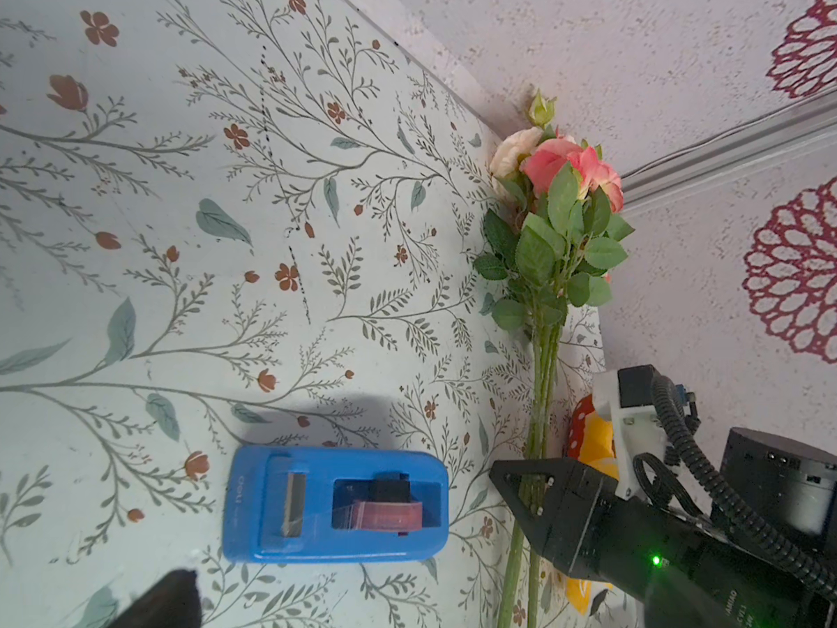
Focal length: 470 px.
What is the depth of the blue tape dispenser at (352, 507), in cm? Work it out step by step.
Physical span ≈ 11.5 cm
Endpoints: (224, 503), (448, 511)
Span in the image = √((448 − 224)² + (511 − 503)²) = 224 px
Depth = focal length × physical span ÷ span in the image = 470 × 11.5 ÷ 224 = 24.1 cm
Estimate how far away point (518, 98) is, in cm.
53.1
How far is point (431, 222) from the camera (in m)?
0.384
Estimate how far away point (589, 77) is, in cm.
51.0
